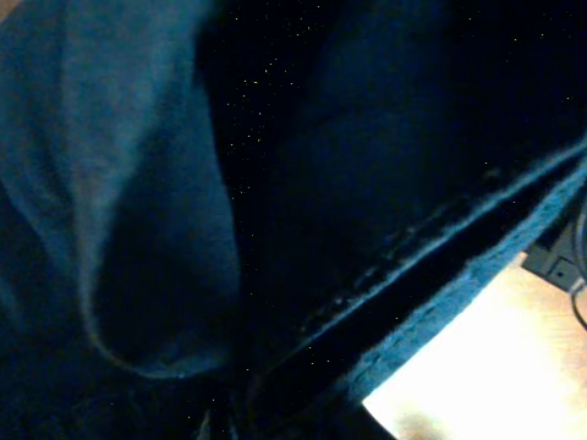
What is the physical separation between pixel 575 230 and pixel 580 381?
0.377 meters

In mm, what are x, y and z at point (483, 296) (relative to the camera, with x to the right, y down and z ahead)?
(178, 72, 384)

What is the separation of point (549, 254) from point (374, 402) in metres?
0.218

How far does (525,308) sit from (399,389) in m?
0.153

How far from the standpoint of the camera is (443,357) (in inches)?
15.45

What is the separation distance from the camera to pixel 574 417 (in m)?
0.523

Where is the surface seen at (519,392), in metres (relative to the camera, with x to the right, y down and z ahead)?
(0.253, 0.195, 0.461)

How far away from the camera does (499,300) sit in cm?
39.3

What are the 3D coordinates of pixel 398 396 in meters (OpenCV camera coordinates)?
(0.100, 0.170, 0.388)

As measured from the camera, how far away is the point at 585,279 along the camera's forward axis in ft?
0.793

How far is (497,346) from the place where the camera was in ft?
1.371

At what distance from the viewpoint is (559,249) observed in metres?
0.239

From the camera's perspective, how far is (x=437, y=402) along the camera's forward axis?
1.354ft

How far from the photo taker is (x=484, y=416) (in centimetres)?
45.1

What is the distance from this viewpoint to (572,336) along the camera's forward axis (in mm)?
462
